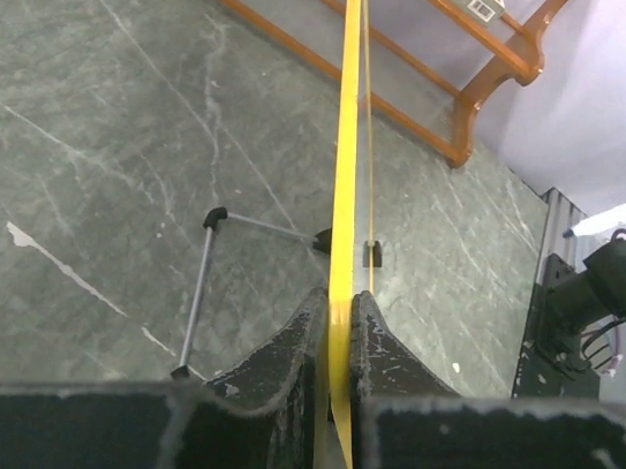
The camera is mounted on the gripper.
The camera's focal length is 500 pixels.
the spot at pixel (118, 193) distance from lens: 41.1 centimetres
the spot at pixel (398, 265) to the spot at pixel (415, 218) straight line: 8.7 centimetres
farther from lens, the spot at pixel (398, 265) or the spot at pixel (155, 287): the spot at pixel (398, 265)
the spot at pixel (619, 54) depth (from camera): 68.0 centimetres
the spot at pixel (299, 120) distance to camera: 57.8 centimetres
